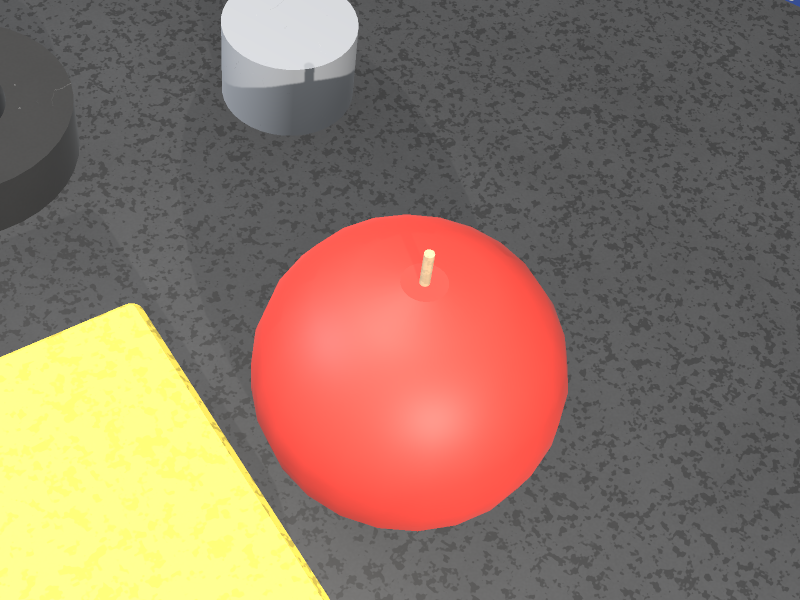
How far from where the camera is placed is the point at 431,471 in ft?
1.008

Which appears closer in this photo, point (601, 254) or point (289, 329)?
point (289, 329)

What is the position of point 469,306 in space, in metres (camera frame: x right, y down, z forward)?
(0.016, 0.001, 0.310)

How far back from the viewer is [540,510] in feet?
1.183

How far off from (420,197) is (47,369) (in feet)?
0.444

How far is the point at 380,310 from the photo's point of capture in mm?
308

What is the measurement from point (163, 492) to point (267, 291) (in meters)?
0.092

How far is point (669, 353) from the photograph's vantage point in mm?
395

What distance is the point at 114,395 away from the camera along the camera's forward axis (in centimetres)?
33.3

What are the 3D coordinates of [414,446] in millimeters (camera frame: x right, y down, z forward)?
(3, 32, 305)

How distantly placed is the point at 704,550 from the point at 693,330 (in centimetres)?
7.1

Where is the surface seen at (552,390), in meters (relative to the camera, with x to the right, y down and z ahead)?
(0.035, 0.021, 0.320)

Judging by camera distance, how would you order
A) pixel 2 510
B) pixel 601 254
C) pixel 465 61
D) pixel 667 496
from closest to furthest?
pixel 2 510 → pixel 667 496 → pixel 601 254 → pixel 465 61

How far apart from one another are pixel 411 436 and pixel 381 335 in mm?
23

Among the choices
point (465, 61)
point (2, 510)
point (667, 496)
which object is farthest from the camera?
point (465, 61)

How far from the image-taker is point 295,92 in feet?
1.374

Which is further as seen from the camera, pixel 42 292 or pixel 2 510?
pixel 42 292

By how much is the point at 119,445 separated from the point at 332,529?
0.199 ft

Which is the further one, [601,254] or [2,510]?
[601,254]

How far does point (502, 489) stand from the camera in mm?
322

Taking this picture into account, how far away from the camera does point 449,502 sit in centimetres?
31.6

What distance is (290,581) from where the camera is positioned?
0.308 m

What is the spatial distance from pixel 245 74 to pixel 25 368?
12.6 cm
